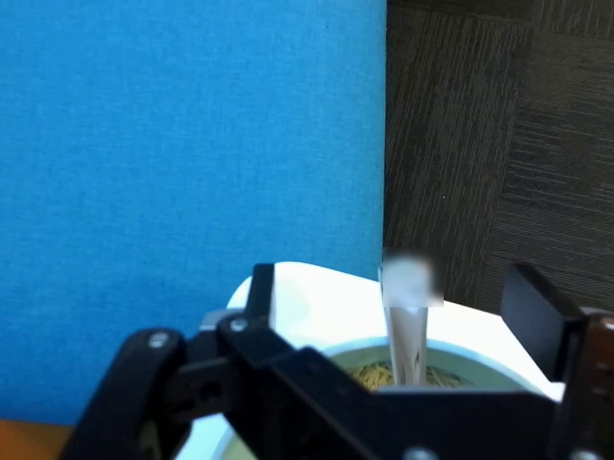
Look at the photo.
From where the picture was taken, the point at [103, 231] is about 44.8 centimeters away.
From where the picture was taken, the slender pale spoon at [409, 344] is about 15.4 centimeters away.
From where the picture was taken, the point at [180, 168] is about 45.2 centimeters away.
From where the picture was taken, the point at [600, 86] is about 89.8 centimeters away.
From where the picture was taken, the point at [315, 33] is about 46.4 centimeters away.
